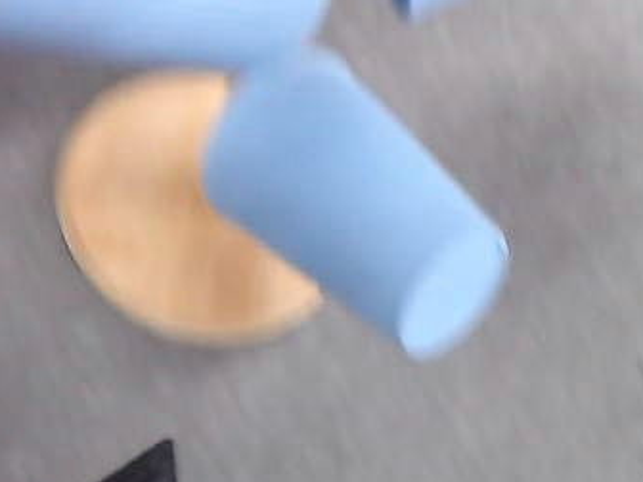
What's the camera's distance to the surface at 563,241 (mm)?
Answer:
approximately 547 mm
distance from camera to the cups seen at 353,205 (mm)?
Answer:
approximately 314 mm
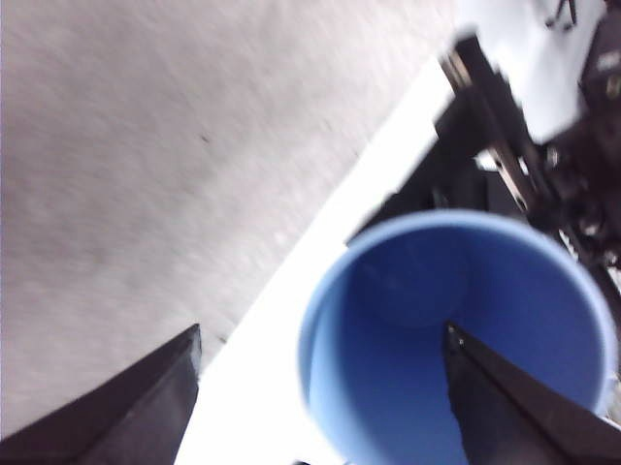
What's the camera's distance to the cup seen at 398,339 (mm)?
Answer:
approximately 239 mm
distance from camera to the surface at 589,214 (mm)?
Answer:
approximately 198 mm
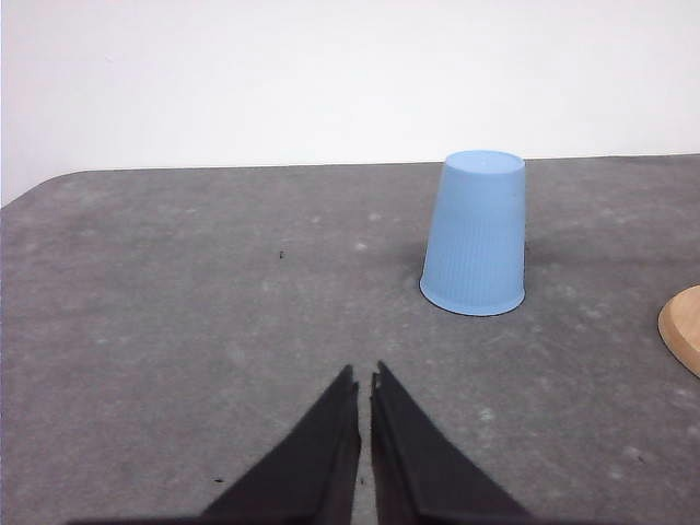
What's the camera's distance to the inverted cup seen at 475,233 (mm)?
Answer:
approximately 358 mm
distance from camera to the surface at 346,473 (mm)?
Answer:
approximately 93 mm
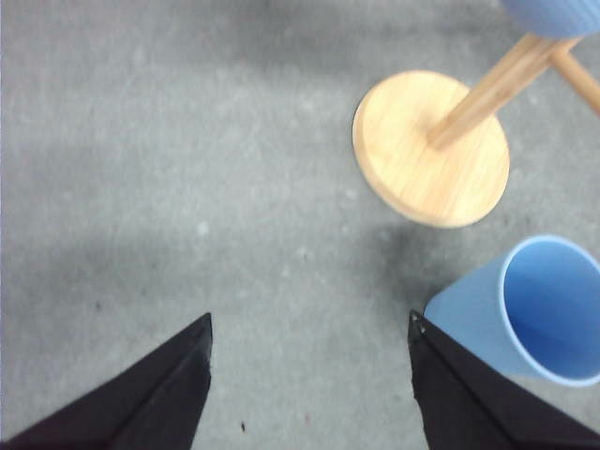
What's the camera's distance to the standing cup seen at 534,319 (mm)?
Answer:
approximately 304 mm
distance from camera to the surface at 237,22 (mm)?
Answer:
approximately 389 mm
